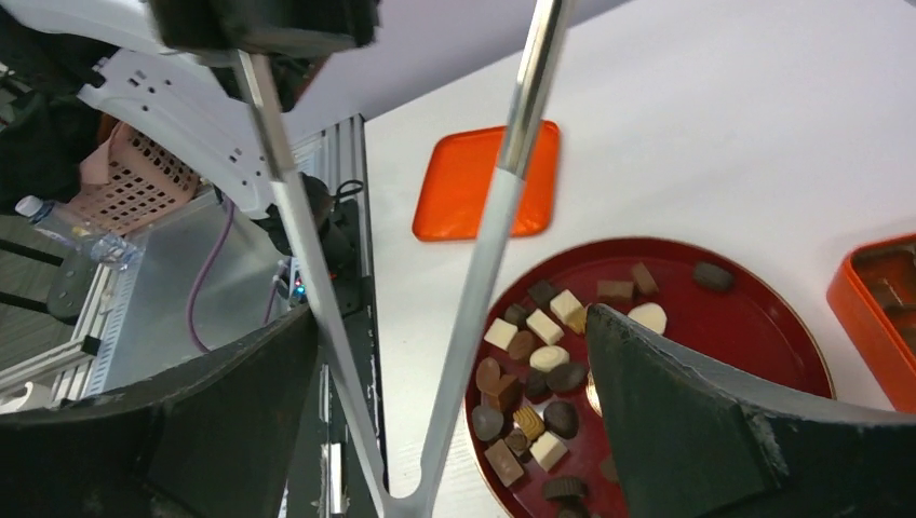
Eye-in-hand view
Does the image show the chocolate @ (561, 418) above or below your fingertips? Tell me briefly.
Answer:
In the image, the chocolate @ (561, 418) is below the fingertips.
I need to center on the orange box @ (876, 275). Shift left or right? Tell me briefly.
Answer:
For the orange box @ (876, 275), it's right.
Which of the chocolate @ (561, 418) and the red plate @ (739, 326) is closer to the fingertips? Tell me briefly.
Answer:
The answer is the chocolate.
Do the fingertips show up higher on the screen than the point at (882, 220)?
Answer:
No.
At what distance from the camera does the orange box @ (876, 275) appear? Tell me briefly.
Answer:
About 0.369 m from the camera.
